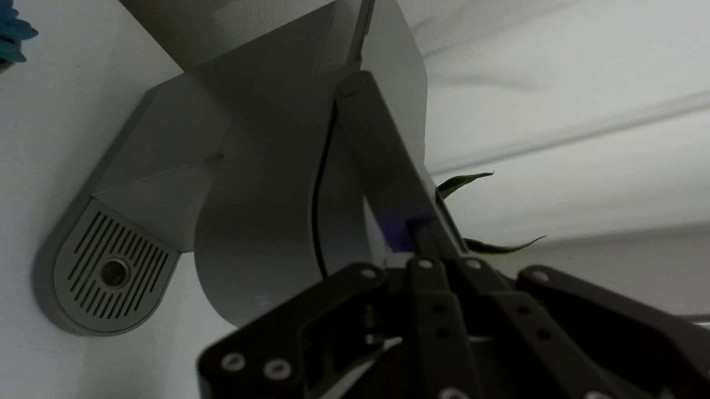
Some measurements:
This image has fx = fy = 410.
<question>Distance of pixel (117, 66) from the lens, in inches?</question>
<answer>15.8 in.</answer>
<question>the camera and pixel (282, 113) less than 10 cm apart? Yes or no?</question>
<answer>no</answer>
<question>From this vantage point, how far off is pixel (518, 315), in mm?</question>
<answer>I'd estimate 95 mm.</answer>
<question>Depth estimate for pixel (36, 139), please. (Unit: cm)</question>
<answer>That's 32.6 cm.</answer>
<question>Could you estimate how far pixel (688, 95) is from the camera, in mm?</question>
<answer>Estimated at 619 mm.</answer>
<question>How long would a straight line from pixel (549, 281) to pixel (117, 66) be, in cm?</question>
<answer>Around 43.5 cm, point to point.</answer>
